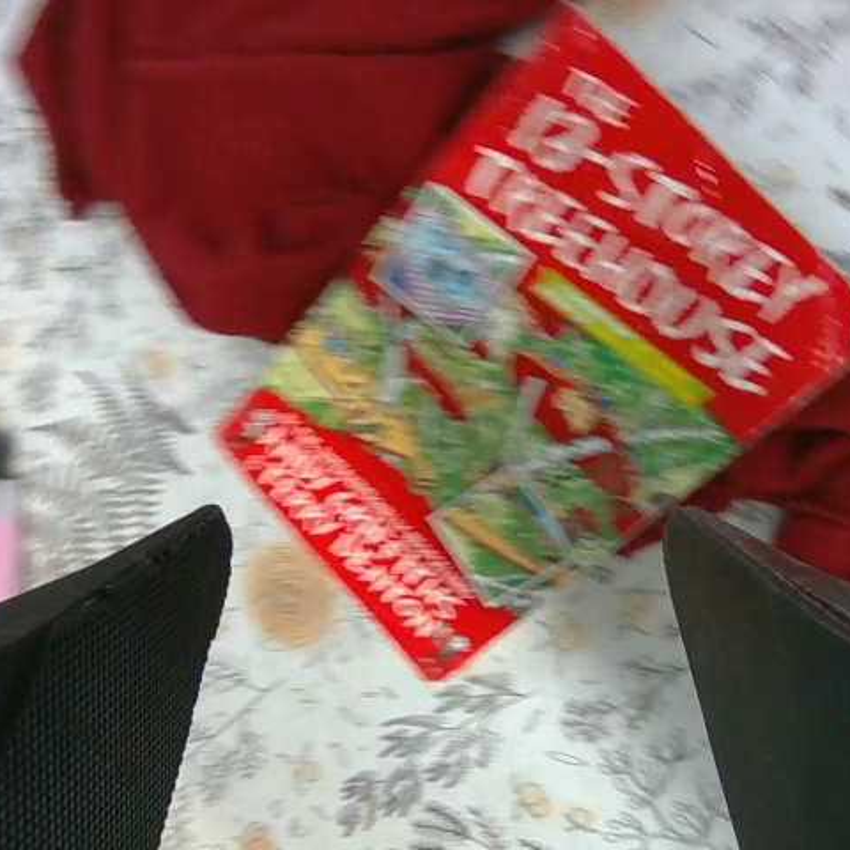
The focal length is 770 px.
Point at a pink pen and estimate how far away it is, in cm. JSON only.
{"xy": [0, 503], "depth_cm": 37.9}
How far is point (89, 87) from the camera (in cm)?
31.2
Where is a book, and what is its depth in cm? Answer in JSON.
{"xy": [585, 317], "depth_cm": 23.8}
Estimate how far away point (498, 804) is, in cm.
30.4
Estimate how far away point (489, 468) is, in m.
0.261
